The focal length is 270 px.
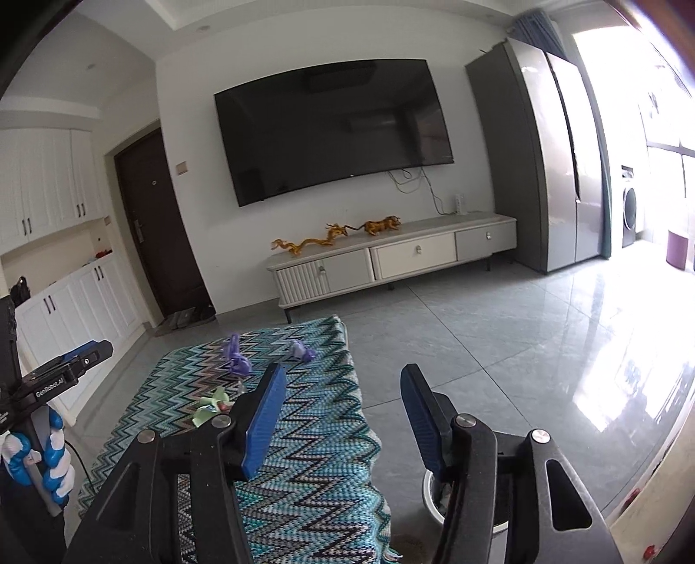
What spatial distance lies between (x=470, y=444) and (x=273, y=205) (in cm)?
186.4

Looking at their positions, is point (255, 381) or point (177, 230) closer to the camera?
point (255, 381)

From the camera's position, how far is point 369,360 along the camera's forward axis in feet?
4.109

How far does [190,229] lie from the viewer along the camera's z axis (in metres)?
1.714

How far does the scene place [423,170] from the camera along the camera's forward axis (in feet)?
5.737

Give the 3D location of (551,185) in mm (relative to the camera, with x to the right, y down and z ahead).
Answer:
(1388, -781, 1255)

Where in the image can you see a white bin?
(435, 499)

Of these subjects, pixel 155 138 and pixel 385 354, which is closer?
pixel 385 354

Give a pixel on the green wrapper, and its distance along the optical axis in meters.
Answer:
[213,404], 0.415 meters

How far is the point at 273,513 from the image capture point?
249mm

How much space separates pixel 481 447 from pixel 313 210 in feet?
6.049

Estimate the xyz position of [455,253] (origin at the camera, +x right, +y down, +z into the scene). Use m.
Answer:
(0.780, -0.341, 1.729)

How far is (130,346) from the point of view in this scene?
2.027 m

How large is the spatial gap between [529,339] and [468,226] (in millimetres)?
929

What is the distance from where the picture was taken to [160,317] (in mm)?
2486

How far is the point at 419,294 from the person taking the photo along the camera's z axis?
5.750 ft

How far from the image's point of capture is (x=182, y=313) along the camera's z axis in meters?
2.249

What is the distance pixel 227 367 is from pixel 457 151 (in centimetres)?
209.8

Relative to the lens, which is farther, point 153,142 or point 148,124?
point 153,142
